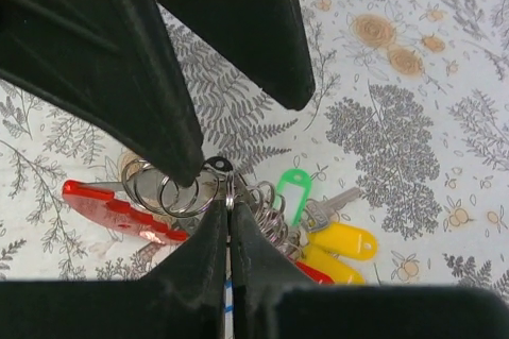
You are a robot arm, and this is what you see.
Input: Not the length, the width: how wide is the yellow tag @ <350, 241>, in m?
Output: About 0.021 m
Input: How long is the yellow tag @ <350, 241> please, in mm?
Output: About 42 mm
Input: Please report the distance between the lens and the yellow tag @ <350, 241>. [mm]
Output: About 278 mm
